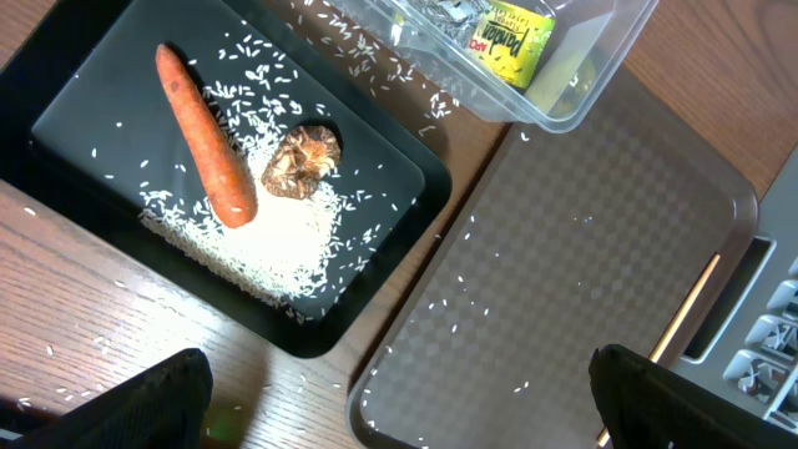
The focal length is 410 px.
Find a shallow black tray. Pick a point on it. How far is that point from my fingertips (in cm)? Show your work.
Where the fingertips would meet: at (398, 368), depth ≈ 9.5 cm
Shallow black tray: at (62, 107), depth ≈ 27.9 cm
Forward = object depth - fingertip depth = 27.9 - 9.5 = 18.4 cm
Right of the fingertips ≈ -23.5 cm
Down from the fingertips ≈ -11.5 cm
Distance = sqrt(forward^2 + right^2 + down^2) = sqrt(18.4^2 + (-23.5)^2 + (-11.5)^2) = 32.0 cm
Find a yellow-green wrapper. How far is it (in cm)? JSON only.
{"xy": [514, 30], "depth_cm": 32.3}
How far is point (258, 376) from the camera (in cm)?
34.4
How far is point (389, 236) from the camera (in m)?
0.34
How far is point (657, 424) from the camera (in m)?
0.07
